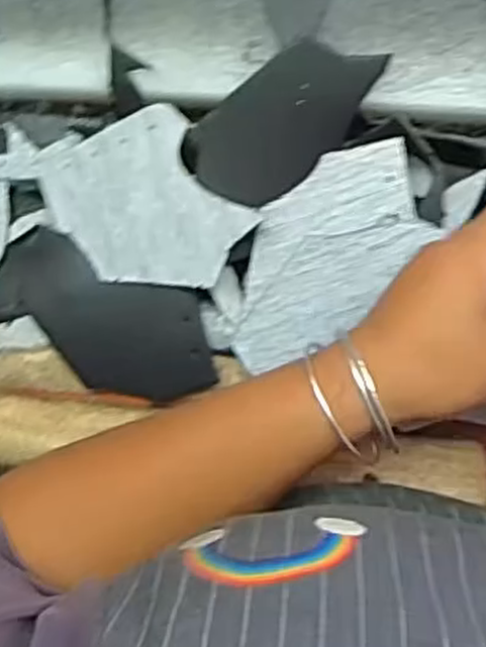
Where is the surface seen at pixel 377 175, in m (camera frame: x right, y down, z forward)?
(0.074, -0.082, 0.432)

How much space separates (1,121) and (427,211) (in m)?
0.274

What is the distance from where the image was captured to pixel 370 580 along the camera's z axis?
0.792 feet

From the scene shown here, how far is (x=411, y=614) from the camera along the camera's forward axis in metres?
0.229

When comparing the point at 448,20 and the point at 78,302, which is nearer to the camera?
the point at 448,20

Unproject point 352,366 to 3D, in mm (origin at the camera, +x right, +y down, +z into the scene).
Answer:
(47, 19, 334)

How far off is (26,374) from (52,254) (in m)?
0.077

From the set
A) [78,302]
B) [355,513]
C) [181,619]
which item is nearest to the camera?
[181,619]

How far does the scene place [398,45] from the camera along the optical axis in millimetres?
424

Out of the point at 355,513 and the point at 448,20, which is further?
the point at 448,20

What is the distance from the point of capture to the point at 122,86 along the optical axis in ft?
1.451

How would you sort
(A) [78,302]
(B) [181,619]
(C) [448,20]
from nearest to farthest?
1. (B) [181,619]
2. (C) [448,20]
3. (A) [78,302]

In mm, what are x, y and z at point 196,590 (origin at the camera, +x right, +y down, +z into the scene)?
(-15, 86, 244)

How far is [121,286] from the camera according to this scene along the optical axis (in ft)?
1.501

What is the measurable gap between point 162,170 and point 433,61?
15.9 cm

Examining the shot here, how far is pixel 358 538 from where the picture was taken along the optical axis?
263 mm

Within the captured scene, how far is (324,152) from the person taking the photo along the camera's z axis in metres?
0.436

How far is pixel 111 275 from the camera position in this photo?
1.508 feet

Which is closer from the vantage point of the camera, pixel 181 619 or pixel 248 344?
pixel 181 619

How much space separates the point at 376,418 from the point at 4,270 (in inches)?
10.30

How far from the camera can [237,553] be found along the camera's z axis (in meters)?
0.257

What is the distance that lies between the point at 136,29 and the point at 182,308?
0.161m

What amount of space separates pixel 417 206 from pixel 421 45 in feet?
0.277
